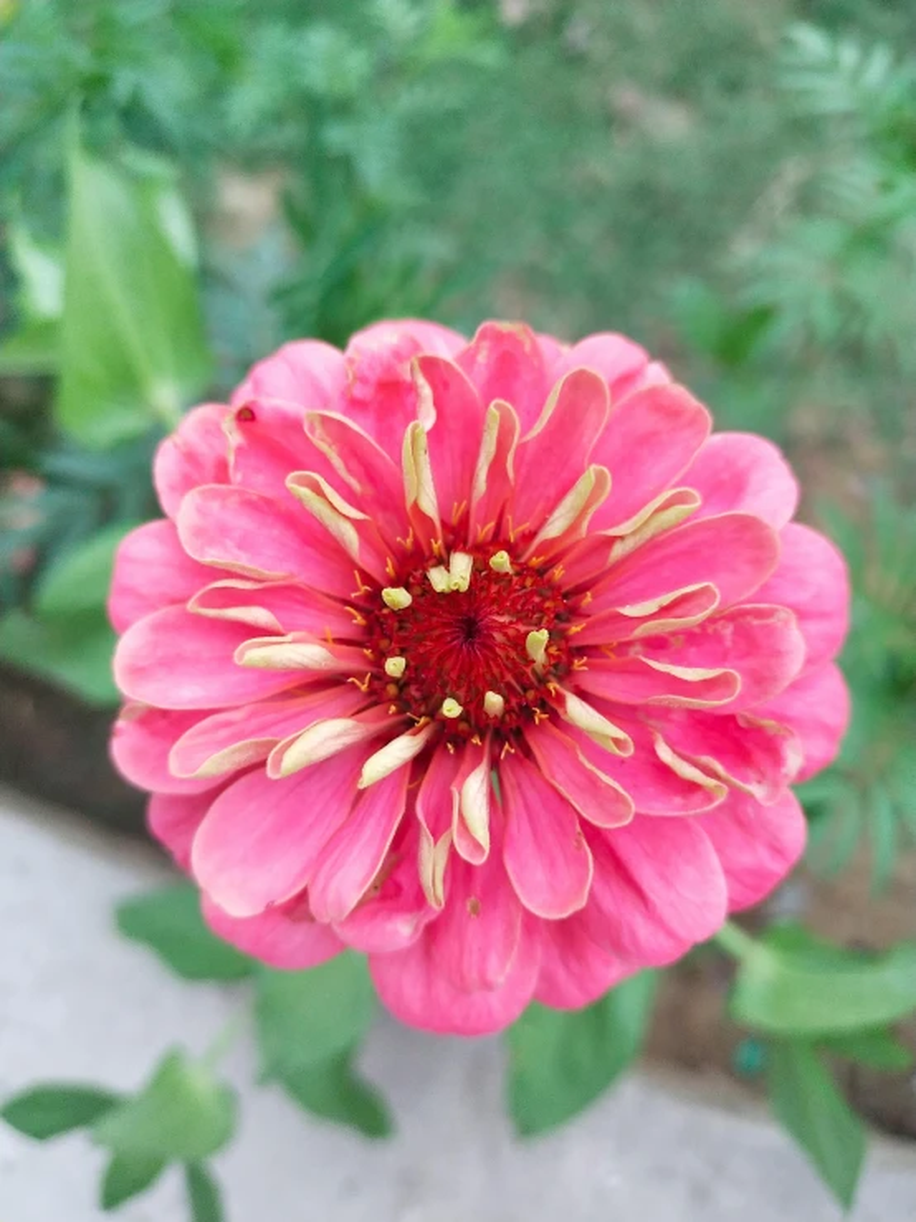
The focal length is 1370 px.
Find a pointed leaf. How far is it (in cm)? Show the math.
Position in the image: (574, 1054)
Edges: (510, 1110), (655, 981)
Size in pixels = sqrt((655 - 510)^2 + (1110 - 981)^2) = 194 px
Real size: about 2.8 cm
Depth = focal length * real size / size in pixels = 1370 * 2.8 / 194 = 19.8 cm
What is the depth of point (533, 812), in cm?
14.7
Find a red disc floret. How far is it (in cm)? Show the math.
Position in the image: (472, 647)
Edges: (374, 660), (567, 634)
Size in pixels = sqrt((567 - 374)^2 + (660 - 634)^2) = 195 px
Real size: about 2.3 cm
Depth = focal length * real size / size in pixels = 1370 * 2.3 / 195 = 16.2 cm
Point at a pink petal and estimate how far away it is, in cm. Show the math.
Position in the image: (705, 650)
Edges: (579, 685), (804, 644)
Size in pixels = sqrt((804 - 579)^2 + (685 - 644)^2) = 229 px
Real size: about 2.4 cm
Depth = focal length * real size / size in pixels = 1370 * 2.4 / 229 = 14.4 cm
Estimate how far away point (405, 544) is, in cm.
15.8
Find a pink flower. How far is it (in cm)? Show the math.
Position in the image: (473, 663)
Edges: (111, 594), (835, 738)
Size in pixels = sqrt((835 - 111)^2 + (738 - 594)^2) = 738 px
Real size: about 8.0 cm
Depth = focal length * real size / size in pixels = 1370 * 8.0 / 738 = 14.9 cm
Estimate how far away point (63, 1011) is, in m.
0.253
